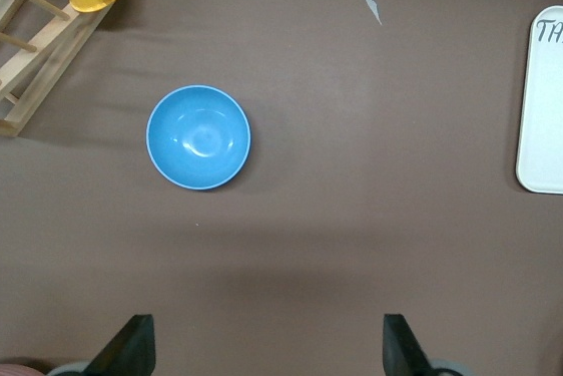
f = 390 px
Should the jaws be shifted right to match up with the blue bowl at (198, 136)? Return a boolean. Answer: false
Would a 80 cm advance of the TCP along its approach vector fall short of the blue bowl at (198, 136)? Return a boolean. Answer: false
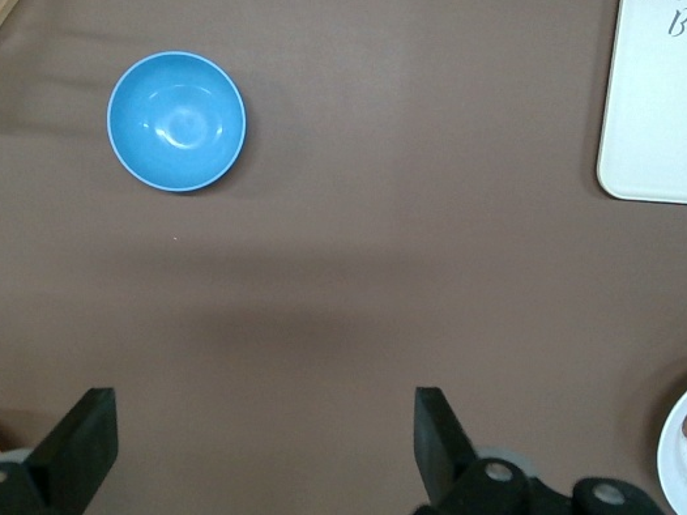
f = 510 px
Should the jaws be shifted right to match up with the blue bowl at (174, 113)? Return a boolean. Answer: false
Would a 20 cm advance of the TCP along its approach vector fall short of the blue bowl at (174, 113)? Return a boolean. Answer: true
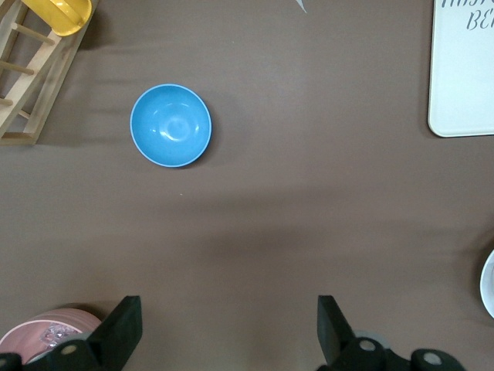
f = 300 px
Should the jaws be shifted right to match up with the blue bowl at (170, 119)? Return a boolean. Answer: false
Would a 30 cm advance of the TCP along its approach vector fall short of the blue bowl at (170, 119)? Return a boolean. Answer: true
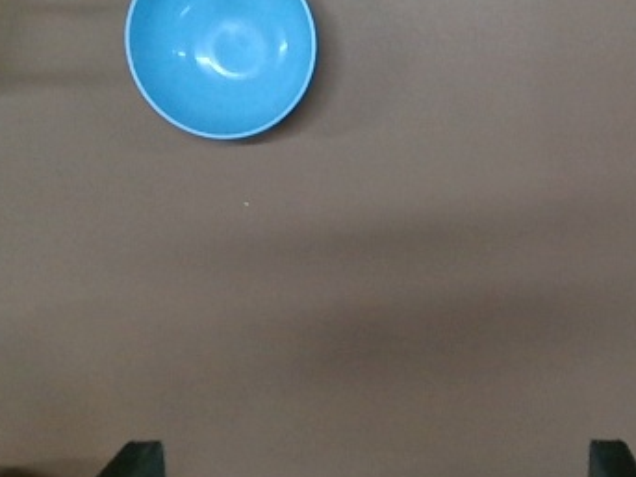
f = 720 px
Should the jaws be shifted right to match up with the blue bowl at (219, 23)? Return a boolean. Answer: false
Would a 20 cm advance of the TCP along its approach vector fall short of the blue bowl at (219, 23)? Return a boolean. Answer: true
